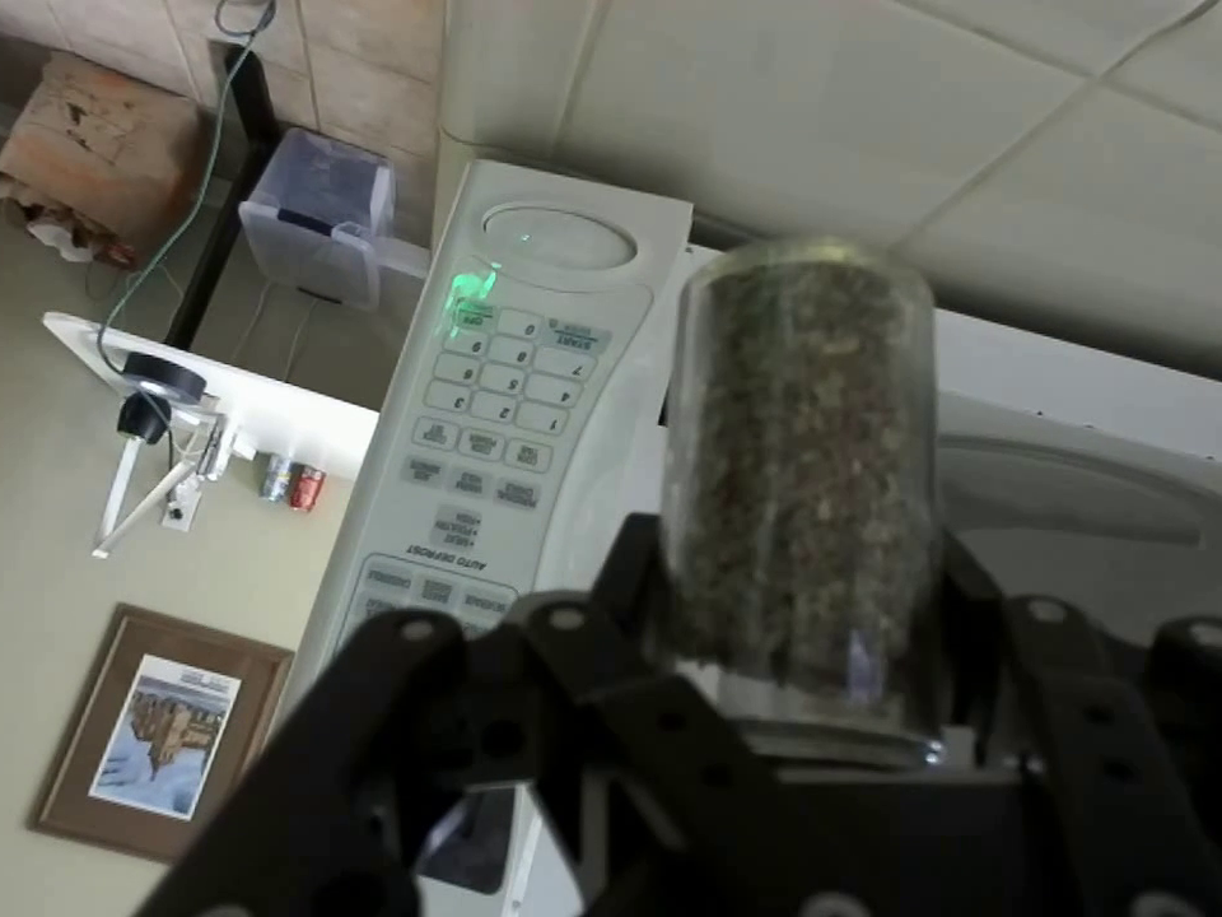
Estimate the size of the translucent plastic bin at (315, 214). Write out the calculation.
Real span ≈ 32.5 cm
Edges: (251, 195), (380, 234)
Apparent span = √((380 - 251)² + (234 - 195)²) = 135 px
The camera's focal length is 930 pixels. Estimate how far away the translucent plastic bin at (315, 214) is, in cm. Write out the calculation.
Distance from the camera = focal length · real span / apparent span = 930 · 32.5 / 135 = 223.9 cm
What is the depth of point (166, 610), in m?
2.550
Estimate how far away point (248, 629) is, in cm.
256.4
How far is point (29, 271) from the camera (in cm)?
267.8
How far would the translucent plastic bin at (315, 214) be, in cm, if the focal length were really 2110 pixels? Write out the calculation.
Distance from the camera = focal length · real span / apparent span = 2110 · 32.5 / 135 = 508.0 cm
